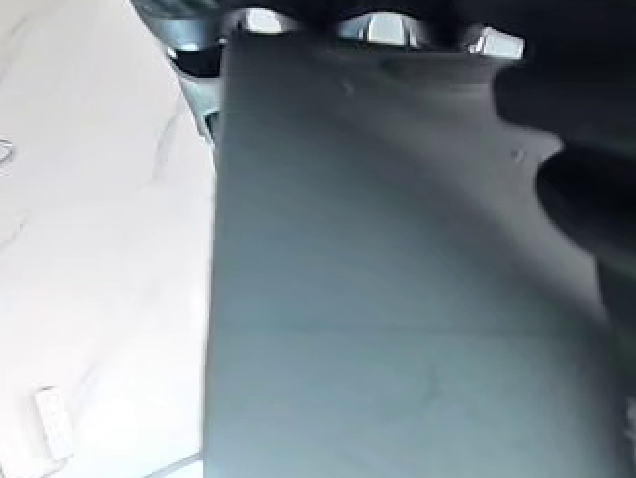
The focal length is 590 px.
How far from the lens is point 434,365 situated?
0.072m

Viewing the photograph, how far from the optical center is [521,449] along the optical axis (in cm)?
7.1

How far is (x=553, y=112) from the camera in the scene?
0.189 feet

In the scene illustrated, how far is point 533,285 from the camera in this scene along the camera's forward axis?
0.074 meters

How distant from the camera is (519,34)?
2.33 inches

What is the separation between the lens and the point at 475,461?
0.233 feet

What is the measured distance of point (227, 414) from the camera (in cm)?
7.2

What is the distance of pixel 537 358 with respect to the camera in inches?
2.82

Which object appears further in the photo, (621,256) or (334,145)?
(334,145)

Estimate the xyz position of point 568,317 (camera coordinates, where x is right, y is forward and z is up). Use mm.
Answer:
(33, 72, -10)

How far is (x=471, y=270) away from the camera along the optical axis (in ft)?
0.246

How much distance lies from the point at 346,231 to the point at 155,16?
1.95 inches

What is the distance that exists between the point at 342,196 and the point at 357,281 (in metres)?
0.012

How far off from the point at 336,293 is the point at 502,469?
0.030 meters

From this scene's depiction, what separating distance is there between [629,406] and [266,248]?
5.0 cm

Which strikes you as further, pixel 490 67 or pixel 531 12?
pixel 490 67

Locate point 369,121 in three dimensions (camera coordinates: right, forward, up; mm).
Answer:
(7, 81, 16)

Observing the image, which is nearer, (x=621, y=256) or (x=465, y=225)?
(x=621, y=256)

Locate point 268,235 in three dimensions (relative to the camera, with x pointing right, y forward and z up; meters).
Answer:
(-0.006, 0.078, 0.001)

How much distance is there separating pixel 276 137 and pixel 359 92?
0.013 m
